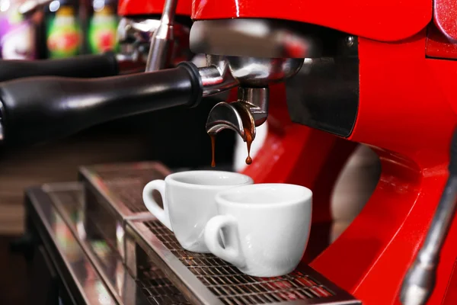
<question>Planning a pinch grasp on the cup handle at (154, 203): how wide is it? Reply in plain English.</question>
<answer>Maybe 1.7 centimetres.</answer>
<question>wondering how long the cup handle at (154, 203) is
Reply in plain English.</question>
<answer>My estimate is 4.3 centimetres.</answer>
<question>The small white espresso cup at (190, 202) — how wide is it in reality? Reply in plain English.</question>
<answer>That'd be about 6.5 centimetres.</answer>
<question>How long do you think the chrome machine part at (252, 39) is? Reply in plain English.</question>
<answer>I make the chrome machine part at (252, 39) about 8.8 centimetres.</answer>
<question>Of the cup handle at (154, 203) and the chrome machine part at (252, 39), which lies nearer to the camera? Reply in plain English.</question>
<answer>the chrome machine part</answer>
